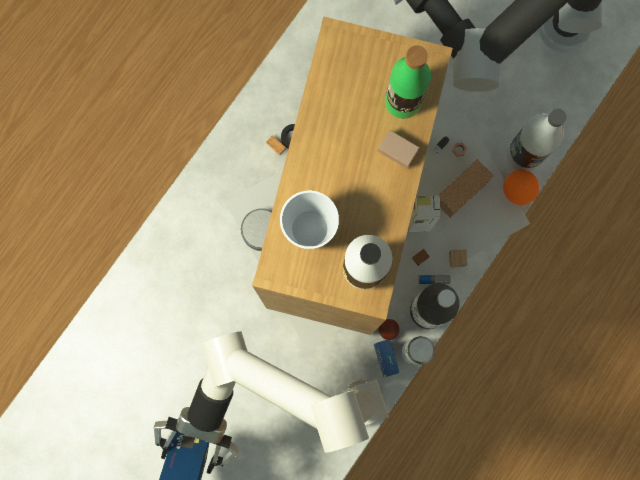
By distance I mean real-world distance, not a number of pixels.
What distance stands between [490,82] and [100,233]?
4.318 feet

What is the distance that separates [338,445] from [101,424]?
769 mm

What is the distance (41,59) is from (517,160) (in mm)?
1425

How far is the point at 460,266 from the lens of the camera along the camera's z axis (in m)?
2.10

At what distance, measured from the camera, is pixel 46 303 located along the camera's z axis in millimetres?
2732

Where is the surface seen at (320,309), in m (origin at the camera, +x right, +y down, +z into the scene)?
(0.001, 0.119, 1.757)

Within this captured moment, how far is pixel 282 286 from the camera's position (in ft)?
5.35

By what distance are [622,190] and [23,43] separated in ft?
5.54

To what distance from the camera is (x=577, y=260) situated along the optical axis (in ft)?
9.03

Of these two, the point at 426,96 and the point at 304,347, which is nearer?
the point at 426,96

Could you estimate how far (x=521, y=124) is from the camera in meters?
2.16

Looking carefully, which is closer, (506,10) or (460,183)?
(506,10)

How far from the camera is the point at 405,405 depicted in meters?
2.70

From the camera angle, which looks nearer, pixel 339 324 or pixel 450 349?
pixel 339 324

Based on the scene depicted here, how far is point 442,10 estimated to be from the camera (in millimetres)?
1849

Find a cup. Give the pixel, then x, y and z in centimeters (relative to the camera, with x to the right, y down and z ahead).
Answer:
(309, 219), at (-1.7, -3.3, 164.2)

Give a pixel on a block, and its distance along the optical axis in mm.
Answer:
(398, 149), 1638 mm

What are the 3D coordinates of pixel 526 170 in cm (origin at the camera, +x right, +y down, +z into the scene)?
(42.1, -14.2, 209.4)

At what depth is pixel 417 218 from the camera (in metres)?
1.95
